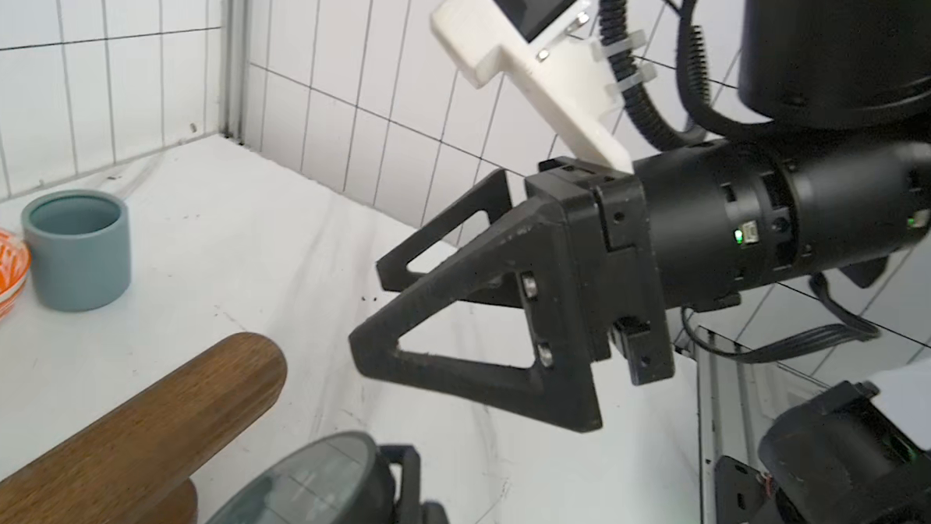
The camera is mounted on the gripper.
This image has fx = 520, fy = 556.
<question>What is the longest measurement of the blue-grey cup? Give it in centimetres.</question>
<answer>9.9 centimetres</answer>
